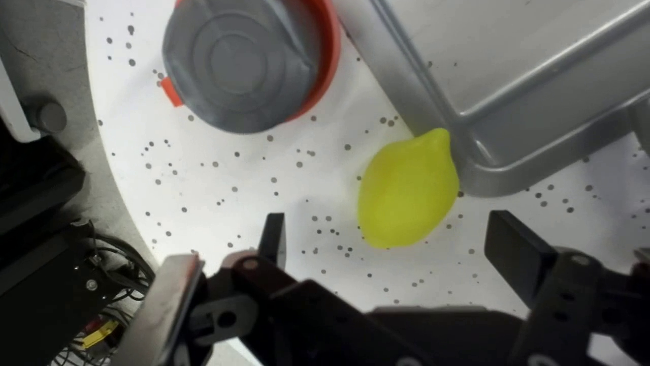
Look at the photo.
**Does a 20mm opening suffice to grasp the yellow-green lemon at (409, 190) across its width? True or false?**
False.

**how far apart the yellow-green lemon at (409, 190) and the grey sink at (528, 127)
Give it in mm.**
71

